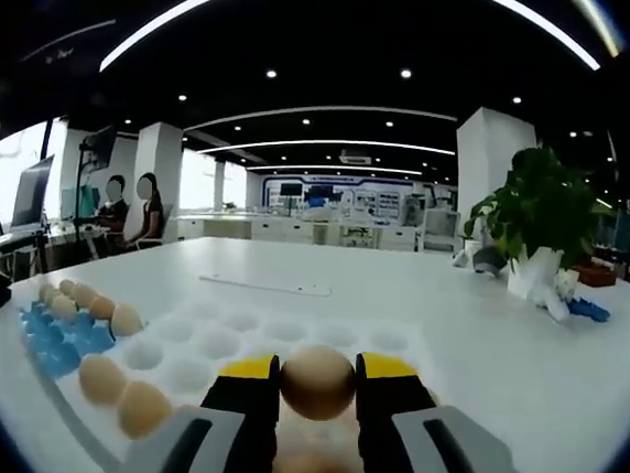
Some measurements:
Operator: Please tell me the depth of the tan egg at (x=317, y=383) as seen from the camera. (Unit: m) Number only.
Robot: 0.086
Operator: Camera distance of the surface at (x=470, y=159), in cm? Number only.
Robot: 294.8
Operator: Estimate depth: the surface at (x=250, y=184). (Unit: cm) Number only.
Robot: 626.5
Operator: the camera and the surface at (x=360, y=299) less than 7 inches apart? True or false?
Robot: false
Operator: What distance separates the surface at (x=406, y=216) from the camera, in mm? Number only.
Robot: 3246
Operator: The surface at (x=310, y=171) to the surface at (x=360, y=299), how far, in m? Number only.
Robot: 5.758
